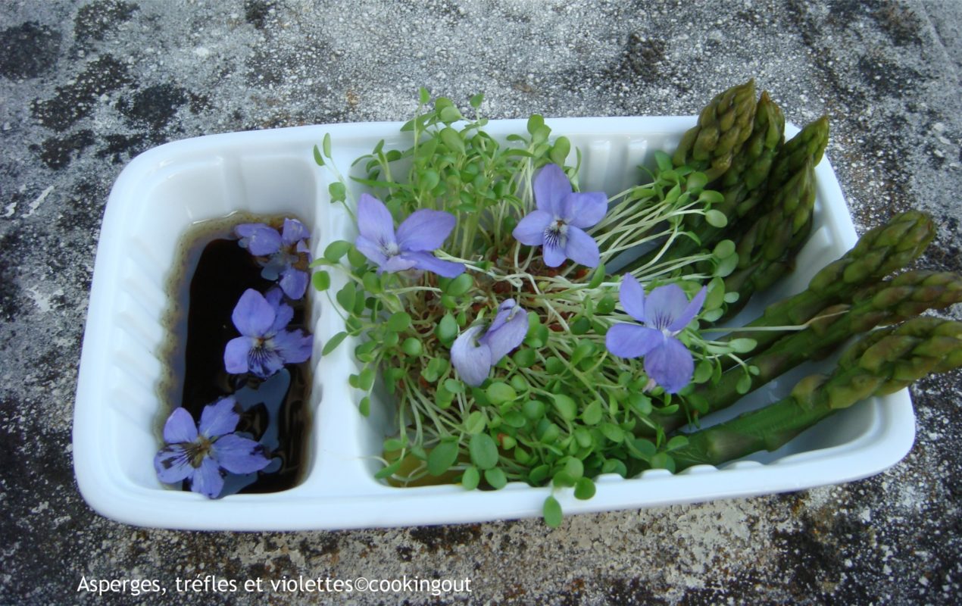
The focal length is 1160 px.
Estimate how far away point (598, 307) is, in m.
0.232
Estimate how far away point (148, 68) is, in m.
0.336
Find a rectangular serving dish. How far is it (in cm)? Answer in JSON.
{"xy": [333, 405], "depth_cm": 23.0}
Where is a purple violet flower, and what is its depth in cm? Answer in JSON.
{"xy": [657, 331], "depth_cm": 21.8}
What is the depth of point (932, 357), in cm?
21.9
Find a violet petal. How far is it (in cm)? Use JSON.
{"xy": [434, 263], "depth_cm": 22.3}
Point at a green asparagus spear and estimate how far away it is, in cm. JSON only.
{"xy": [847, 274], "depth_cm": 23.5}
